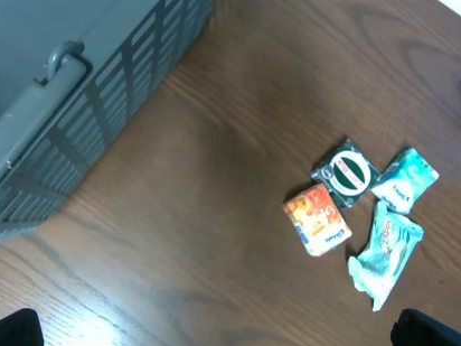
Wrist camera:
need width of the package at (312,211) 5.4 centimetres
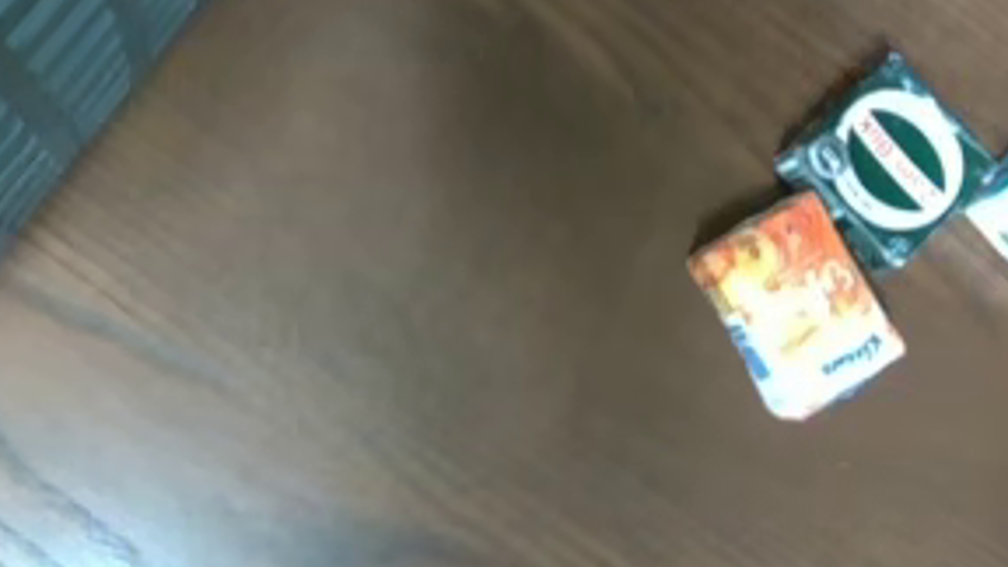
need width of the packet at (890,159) 6.1 centimetres
